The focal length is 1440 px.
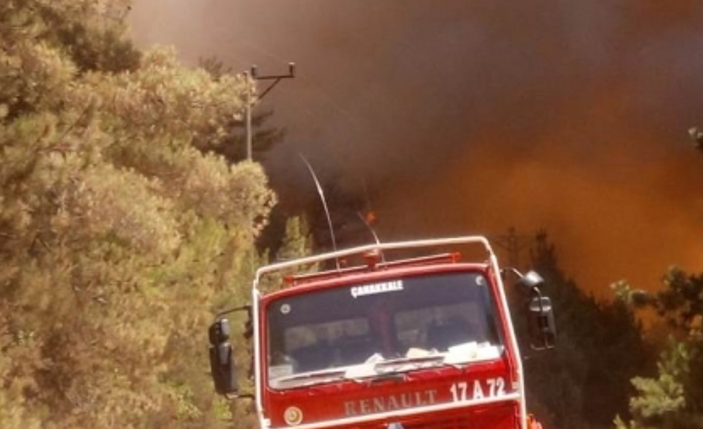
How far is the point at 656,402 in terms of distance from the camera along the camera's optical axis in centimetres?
4310

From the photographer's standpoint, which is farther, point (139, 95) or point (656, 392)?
point (656, 392)

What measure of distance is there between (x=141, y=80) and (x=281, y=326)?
31.3ft

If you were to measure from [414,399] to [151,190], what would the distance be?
10613 mm

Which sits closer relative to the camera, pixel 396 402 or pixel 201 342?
pixel 396 402

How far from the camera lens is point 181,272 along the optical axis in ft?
77.4

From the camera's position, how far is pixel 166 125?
68.3 feet

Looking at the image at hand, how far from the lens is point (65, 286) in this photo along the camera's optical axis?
19082 mm

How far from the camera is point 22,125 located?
17513 mm

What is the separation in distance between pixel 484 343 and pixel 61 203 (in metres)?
8.44

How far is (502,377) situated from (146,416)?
13.1 m

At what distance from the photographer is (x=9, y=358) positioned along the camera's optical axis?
17962 millimetres

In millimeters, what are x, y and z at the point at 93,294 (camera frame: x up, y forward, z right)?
(-1092, 19794, -3504)

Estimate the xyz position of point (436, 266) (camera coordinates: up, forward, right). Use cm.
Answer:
(-41, 1156, 68)

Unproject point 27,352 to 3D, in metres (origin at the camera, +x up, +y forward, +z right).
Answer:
(-1.75, 18.55, -4.12)

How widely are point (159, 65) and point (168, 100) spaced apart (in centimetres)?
107

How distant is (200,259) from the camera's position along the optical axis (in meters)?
24.8

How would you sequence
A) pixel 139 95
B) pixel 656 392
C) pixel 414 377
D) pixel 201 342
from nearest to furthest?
pixel 414 377 → pixel 139 95 → pixel 201 342 → pixel 656 392

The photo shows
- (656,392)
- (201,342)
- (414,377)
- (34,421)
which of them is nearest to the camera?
(414,377)

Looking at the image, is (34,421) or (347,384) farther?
(34,421)

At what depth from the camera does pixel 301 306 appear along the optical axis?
11580 mm

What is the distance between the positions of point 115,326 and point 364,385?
9.19 m

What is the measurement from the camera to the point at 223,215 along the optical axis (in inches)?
909
